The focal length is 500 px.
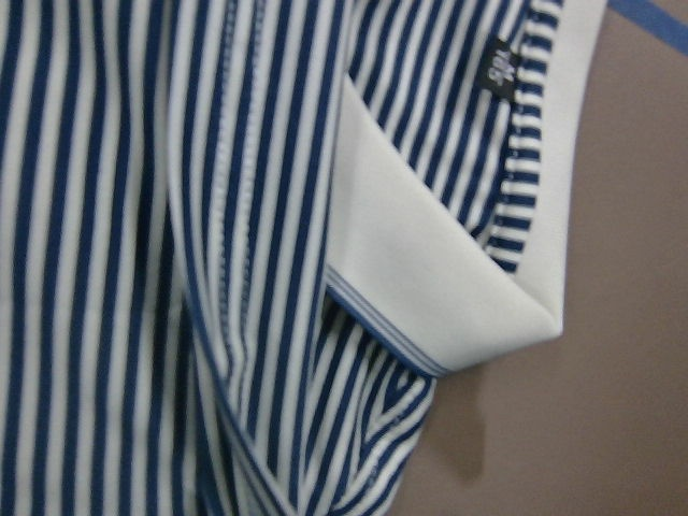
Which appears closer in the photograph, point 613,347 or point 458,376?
point 458,376

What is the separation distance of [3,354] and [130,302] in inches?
1.26

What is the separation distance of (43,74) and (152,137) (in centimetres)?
2.8

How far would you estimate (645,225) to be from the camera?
0.184 metres

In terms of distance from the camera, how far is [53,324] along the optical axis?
0.409 feet

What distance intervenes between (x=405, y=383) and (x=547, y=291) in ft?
0.185

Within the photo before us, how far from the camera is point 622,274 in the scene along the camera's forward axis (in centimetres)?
18.2

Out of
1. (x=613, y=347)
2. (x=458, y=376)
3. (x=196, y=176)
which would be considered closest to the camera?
(x=196, y=176)

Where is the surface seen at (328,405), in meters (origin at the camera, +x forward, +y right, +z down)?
(0.146, -0.005, 0.044)

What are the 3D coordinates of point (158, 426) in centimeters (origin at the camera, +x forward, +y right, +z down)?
(13.3, -5.0, 4.5)

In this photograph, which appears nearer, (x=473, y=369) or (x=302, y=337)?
(x=302, y=337)

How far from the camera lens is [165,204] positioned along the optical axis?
0.126 meters

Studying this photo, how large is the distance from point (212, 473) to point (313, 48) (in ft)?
0.379

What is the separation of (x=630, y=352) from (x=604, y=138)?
8.0 centimetres

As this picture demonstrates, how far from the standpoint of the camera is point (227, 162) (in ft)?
0.400

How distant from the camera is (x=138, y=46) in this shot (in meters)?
0.116

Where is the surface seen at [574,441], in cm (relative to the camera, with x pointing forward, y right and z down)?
(17.9, 8.3, 6.7)

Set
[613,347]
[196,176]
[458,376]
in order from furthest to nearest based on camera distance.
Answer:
[613,347], [458,376], [196,176]

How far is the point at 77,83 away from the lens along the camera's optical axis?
0.392 ft

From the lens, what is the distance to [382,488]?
5.96 inches

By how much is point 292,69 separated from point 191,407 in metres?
0.093

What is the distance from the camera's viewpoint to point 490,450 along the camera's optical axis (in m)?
0.168

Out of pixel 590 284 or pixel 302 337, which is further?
pixel 590 284
